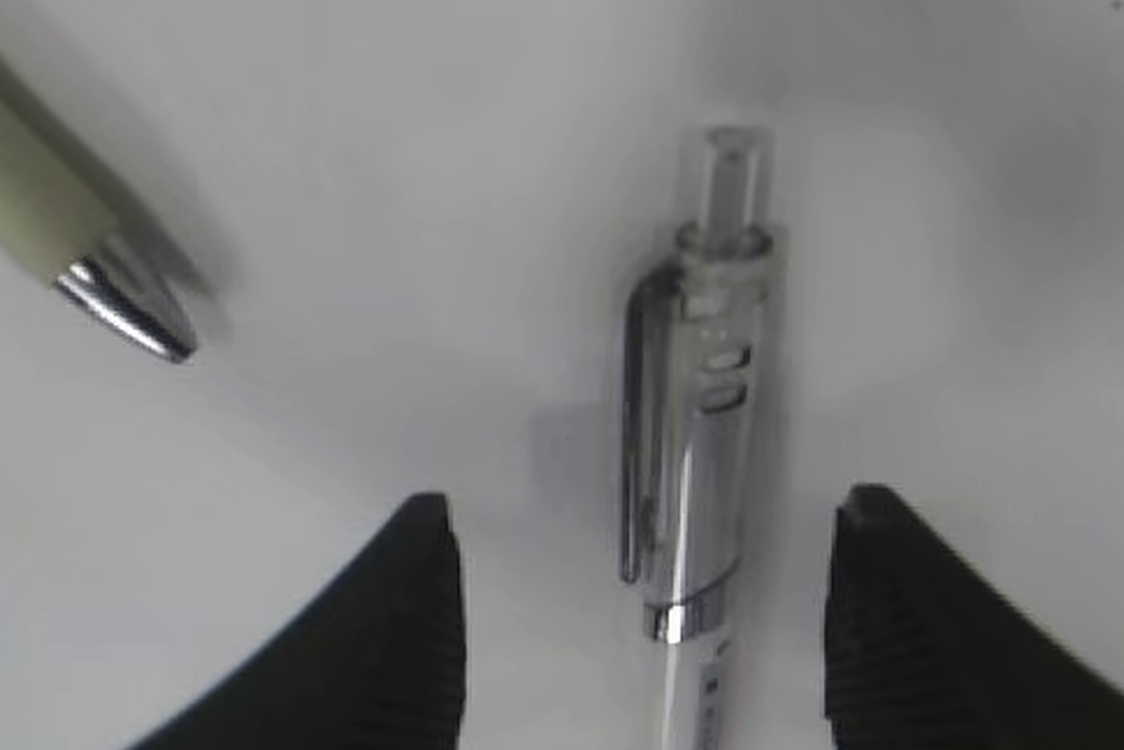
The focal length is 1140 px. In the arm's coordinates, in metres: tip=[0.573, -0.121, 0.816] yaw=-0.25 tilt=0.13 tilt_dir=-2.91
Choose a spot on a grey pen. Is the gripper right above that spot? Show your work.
Grey pen: pixel (690, 465)
Spot straight below the gripper: (650, 436)
Gap right in the picture ≈ 0.005 m
Gap up in the picture ≈ -0.003 m
Picture right, in the arm's axes = (cos(yaw), sin(yaw)) = (cos(-0.25), sin(-0.25)) = (0.969, -0.247)
Picture up, in the arm's axes = (-sin(yaw), cos(yaw)) = (0.247, 0.969)
Move = gap right * picture right + gap up * picture up = 0.005 * (0.969, -0.247) + (-0.003) * (0.247, 0.969) = (0.004, -0.004) m
Goal = tip + move = (0.573, -0.121) + (0.004, -0.004) = (0.577, -0.125) m
Distance to move = sqrt(0.004^2 + (-0.004)^2) = 0.006 m
Lined up (within 0.02 m)? 0.006 < 0.02, so yes
